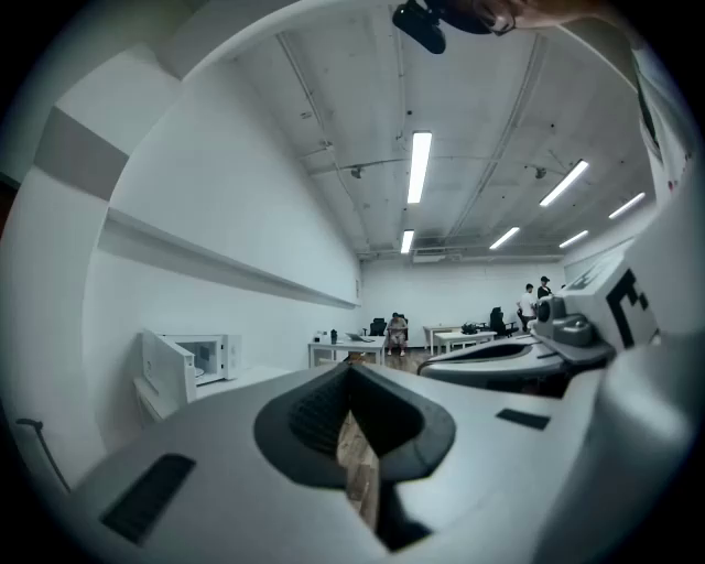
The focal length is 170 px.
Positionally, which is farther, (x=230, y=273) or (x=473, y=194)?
(x=473, y=194)

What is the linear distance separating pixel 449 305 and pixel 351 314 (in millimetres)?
2919

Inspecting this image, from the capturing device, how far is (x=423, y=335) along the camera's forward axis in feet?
14.767

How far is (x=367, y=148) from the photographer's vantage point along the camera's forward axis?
1779 mm

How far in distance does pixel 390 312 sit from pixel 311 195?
387.8cm

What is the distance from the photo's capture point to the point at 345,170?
2009 millimetres

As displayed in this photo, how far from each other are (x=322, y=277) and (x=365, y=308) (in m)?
2.978

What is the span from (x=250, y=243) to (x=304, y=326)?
130.4 cm

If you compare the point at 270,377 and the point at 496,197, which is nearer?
the point at 270,377

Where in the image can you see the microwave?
(196, 359)

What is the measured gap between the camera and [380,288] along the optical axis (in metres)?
5.137

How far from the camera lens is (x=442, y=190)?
101.89 inches

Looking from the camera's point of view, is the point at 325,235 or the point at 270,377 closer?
the point at 270,377

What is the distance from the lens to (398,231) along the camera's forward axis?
399.1 cm

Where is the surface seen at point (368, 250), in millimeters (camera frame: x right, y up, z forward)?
(465, 879, 4678)

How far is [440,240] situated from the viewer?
4.412 m

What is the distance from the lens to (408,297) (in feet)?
15.963

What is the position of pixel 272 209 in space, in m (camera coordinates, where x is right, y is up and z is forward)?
(-0.726, 0.654, 1.363)
